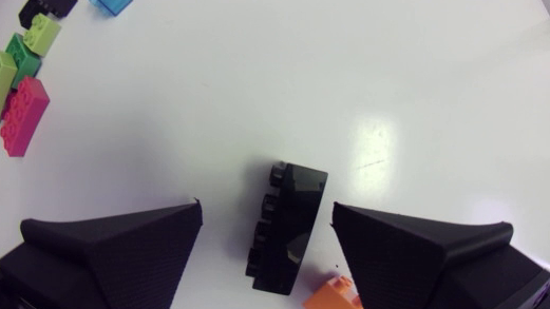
is the camera less than 0.059 metres away from the orange brick located at [338, 307]
Write 1 for yes and 0 for no.
0

I need to know which is nearer the camera, the surface at [101, 66] or the surface at [347, 211].
the surface at [347, 211]

What's the distance to the long black brick located at [285, 228] from the camera position?
roughly 0.110 metres

How far from the long black brick located at [285, 228] is the surface at [305, 5]?
roughly 0.135 metres

